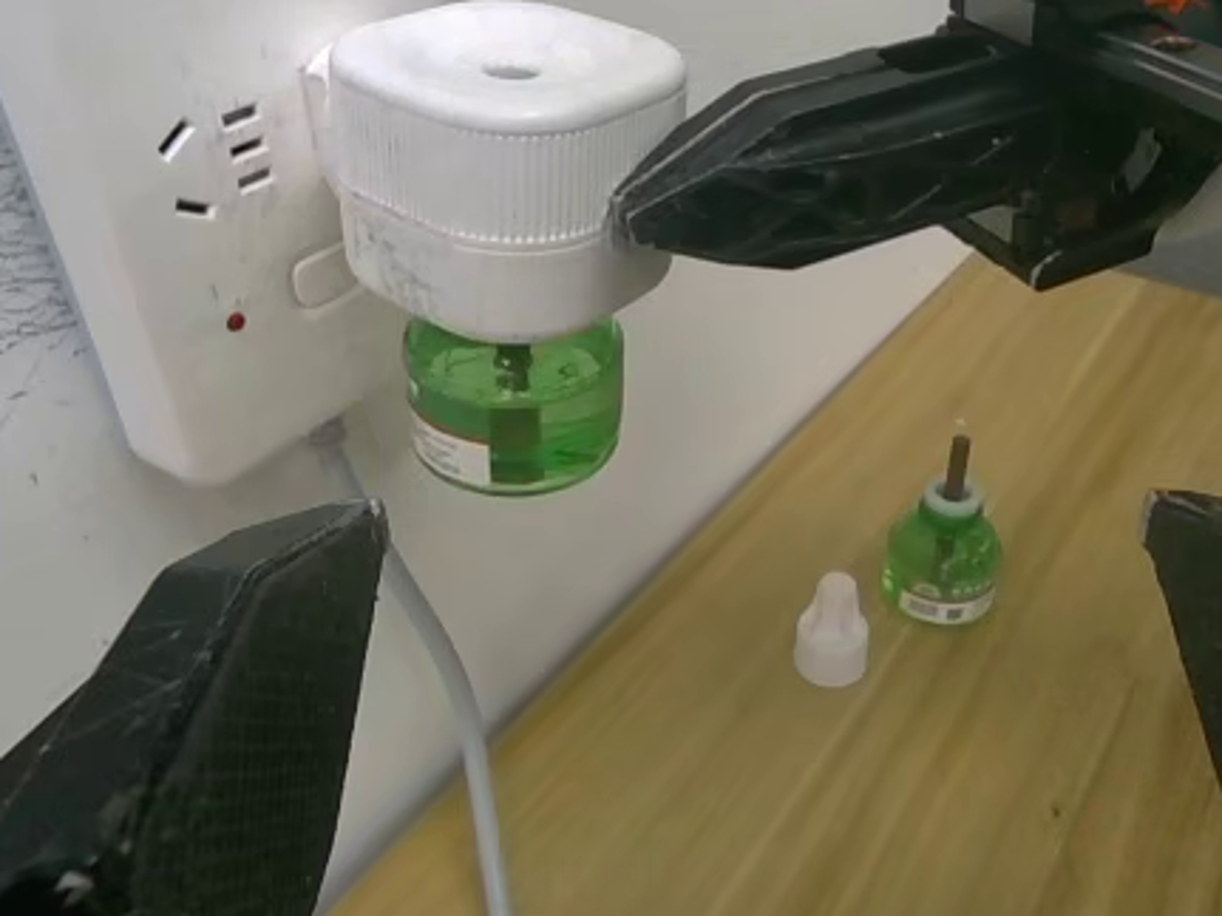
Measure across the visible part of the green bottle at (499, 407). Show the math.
Actual size ≈ 3.8 cm
Edge pixels: (413, 409), (622, 406)
Size in pixels = √((622 - 413)² + (409 - 406)²) = 209 px
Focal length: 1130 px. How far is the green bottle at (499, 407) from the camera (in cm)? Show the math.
Depth = focal length × actual size / size in pixels = 1130 × 3.8 / 209 = 20.5 cm
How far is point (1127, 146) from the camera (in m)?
0.19
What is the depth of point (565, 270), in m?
0.17
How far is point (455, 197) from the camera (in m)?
0.16
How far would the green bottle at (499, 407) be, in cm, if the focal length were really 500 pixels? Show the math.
Depth = focal length × actual size / size in pixels = 500 × 3.8 / 209 = 9.1 cm
